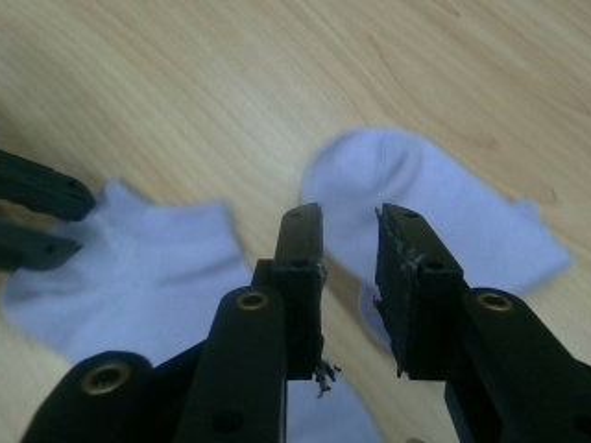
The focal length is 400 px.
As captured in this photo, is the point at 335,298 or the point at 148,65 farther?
the point at 148,65

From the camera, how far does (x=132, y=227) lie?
0.604ft

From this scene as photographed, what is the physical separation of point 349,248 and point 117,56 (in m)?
0.167

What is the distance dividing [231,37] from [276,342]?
0.705 feet

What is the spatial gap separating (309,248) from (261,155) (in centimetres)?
13.2

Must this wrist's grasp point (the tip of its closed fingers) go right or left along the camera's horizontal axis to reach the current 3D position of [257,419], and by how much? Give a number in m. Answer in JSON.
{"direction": "left", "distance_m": 0.017}

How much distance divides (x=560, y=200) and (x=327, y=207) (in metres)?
0.126

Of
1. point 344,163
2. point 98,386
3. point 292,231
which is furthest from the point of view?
point 344,163

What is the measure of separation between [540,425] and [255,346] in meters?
0.038

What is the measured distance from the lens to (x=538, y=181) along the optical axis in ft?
0.689

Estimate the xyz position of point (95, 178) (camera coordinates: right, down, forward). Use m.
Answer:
(-0.098, -0.021, 0.199)

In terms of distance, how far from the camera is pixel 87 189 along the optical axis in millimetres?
185

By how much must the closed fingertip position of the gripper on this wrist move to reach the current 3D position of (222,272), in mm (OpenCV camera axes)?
(-45, 16, 66)

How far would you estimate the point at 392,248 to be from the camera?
0.090m

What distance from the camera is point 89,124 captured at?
20.9 cm

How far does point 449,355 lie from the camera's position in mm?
76

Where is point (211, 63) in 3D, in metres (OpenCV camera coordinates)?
(-0.047, -0.089, 0.226)

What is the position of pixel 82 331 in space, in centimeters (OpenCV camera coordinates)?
(-8.9, 4.6, 17.0)

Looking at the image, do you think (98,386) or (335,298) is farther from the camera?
(335,298)

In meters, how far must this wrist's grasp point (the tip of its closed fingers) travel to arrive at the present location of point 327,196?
0.082

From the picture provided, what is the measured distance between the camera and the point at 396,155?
0.199 meters

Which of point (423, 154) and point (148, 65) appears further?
point (148, 65)

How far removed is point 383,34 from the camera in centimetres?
24.0

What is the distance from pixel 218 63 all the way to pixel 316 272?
0.607 ft

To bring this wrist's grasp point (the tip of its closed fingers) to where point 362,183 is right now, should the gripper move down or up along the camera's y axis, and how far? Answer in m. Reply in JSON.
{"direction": "up", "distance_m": 0.025}

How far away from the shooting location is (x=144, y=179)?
200 mm

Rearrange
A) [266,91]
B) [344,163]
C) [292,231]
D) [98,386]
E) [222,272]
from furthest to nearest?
[266,91], [344,163], [222,272], [292,231], [98,386]
